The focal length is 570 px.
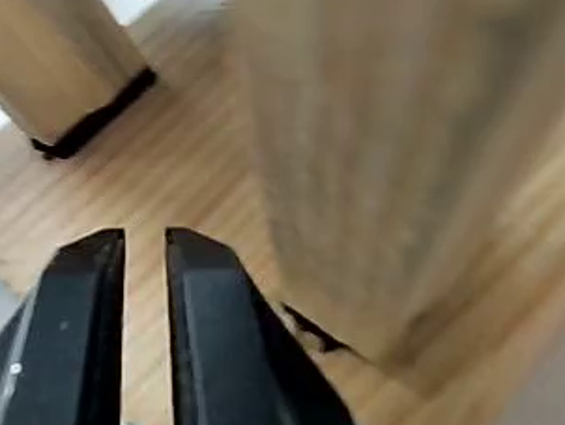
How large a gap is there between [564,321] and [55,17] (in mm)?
140

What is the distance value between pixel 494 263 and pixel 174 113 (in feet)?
0.320

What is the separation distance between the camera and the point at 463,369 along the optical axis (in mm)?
116

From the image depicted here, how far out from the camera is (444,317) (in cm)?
12.2

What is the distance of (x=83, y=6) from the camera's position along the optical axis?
15.4 centimetres

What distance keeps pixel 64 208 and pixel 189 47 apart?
0.071 m

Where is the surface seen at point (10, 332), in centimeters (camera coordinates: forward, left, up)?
(6.3, 3.2, -1.4)

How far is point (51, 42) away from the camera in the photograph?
0.498 feet

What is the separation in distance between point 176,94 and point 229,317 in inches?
4.83

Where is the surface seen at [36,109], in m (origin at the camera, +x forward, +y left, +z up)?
(0.159, 0.073, 0.031)

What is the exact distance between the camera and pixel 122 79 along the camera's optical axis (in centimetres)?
17.6

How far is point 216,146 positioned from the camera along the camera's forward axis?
0.535 ft

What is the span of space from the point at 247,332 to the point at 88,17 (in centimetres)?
12.5

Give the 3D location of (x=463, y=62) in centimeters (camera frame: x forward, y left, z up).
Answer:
(5.7, -1.6, 1.4)

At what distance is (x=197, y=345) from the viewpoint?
0.065 meters

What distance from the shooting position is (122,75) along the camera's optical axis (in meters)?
0.175

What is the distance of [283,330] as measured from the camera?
0.233ft
